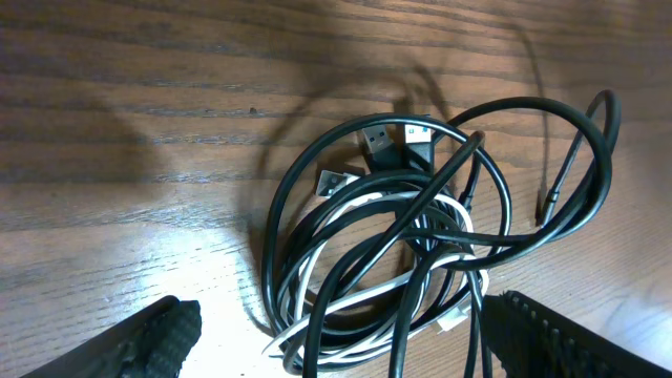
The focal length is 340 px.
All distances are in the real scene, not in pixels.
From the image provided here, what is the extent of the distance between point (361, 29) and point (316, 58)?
25mm

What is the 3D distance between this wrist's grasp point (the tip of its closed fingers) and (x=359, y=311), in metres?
0.09

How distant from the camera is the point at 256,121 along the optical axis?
0.13 metres

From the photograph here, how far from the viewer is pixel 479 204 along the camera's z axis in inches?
8.36

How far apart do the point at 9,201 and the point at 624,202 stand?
1.385 feet

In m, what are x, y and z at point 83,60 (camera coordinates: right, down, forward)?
(-0.079, -0.040, 0.104)

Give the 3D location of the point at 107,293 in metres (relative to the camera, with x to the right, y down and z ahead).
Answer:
(-0.084, 0.038, 0.123)

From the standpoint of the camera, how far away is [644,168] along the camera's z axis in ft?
1.04

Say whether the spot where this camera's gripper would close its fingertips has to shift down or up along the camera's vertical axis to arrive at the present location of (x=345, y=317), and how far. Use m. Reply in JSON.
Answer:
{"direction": "down", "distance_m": 0.032}

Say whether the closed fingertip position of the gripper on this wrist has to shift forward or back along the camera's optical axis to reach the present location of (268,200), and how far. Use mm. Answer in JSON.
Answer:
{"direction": "forward", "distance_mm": 49}

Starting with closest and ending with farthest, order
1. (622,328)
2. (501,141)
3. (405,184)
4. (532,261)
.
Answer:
(405,184)
(501,141)
(532,261)
(622,328)

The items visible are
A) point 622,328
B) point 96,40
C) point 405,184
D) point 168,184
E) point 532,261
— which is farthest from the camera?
point 622,328

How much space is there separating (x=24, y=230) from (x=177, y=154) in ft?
0.17

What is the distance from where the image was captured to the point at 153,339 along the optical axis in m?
0.08

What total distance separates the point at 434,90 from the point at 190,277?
14.3 cm

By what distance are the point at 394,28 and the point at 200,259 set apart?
5.15 inches

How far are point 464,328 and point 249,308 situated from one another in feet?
0.52

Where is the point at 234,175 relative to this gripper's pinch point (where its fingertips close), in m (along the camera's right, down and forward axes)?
(-0.041, -0.039, 0.040)

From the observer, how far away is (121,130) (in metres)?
0.11

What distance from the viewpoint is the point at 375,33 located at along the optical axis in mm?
150

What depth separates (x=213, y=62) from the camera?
0.12 metres

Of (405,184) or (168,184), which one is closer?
(168,184)

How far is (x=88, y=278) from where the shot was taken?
0.390 ft

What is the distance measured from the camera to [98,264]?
119 mm

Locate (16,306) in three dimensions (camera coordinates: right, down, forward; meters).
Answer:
(-0.106, 0.038, 0.111)

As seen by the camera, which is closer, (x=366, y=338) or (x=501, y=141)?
(x=366, y=338)

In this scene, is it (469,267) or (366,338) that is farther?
(366,338)
